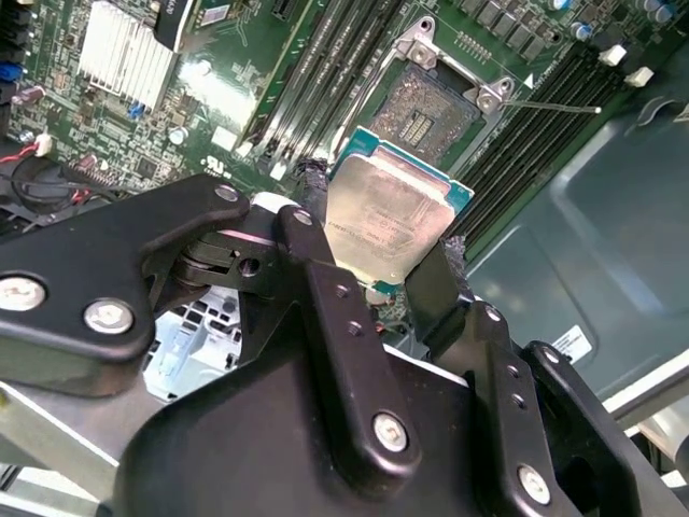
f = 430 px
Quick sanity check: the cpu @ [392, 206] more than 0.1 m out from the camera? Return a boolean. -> True
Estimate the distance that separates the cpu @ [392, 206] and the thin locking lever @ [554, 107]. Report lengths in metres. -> 0.157 m
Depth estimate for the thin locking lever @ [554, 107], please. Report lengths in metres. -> 0.238 m
